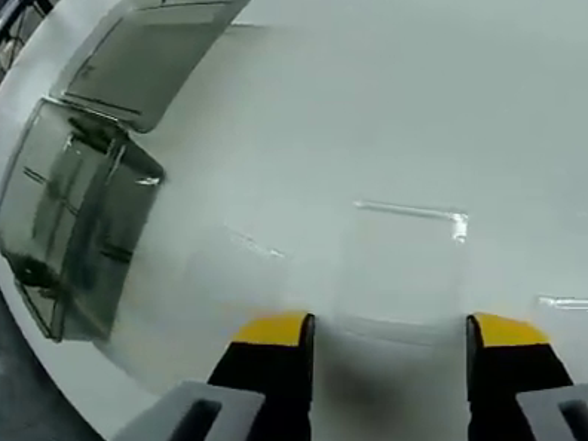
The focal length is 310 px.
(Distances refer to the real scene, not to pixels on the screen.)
How far is it from pixel <202, 273> over to pixel <214, 265>? 0.8 centimeters.
Which one's further back, pixel <214, 265> or pixel <174, 126>? Pixel <174, 126>.
Depth ordering question: pixel <190, 308> in front of pixel <502, 355> relative to the camera? No.
quick q: pixel <202, 273> farther from cam than pixel <400, 250>? Yes.
How far away from the viewer does pixel <536, 74> sit? 13.0 centimeters.
